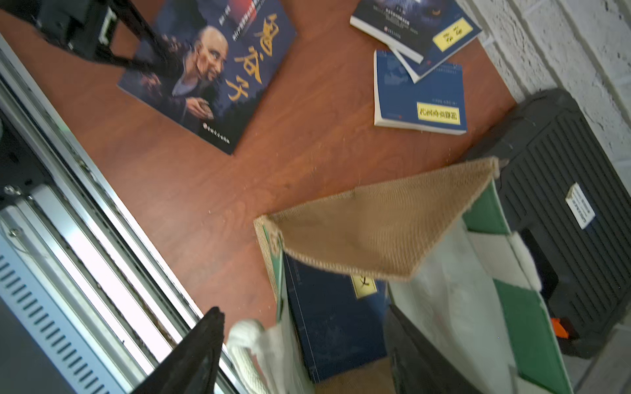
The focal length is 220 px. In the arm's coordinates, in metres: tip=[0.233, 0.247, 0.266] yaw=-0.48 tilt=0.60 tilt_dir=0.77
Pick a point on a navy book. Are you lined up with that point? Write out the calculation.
Navy book: at (424, 105)
Where the gripper would land if lowered straight down: (274, 247)
Error right in the picture ≈ 0.265 m
Error up in the picture ≈ 0.235 m
Picture right, in the arm's axes = (cos(yaw), sin(yaw)) = (cos(-0.48), sin(-0.48)) = (0.887, -0.462)
Picture up, in the arm's axes = (-sin(yaw), cos(yaw)) = (0.462, 0.887)
Move = error right · picture right + error up · picture up = 0.265 · (0.887, -0.462) + 0.235 · (0.462, 0.887) = (0.344, 0.086) m
Target = tip + move = (0.233, 0.247) + (0.344, 0.086) = (0.577, 0.333) m
Length of the move = √(0.344² + 0.086²) = 0.355 m
Lined up (within 0.02 m)? 0.355 ≥ 0.02, so no
